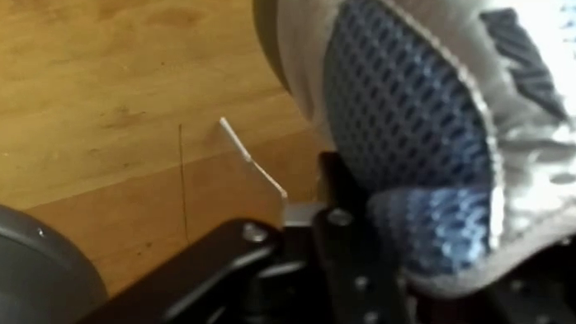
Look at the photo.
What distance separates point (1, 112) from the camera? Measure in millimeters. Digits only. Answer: 248
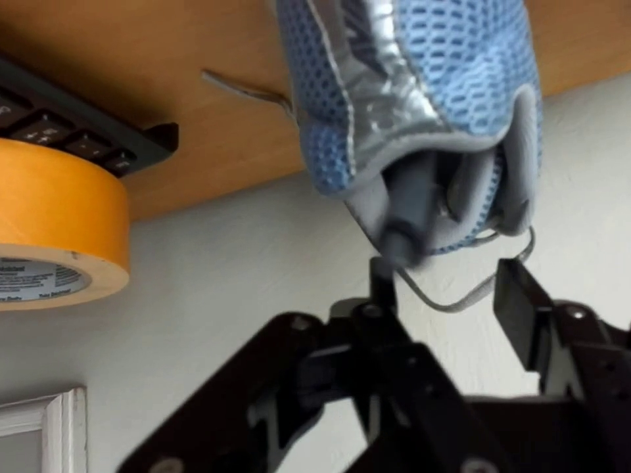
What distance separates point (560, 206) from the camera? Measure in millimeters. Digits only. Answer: 326
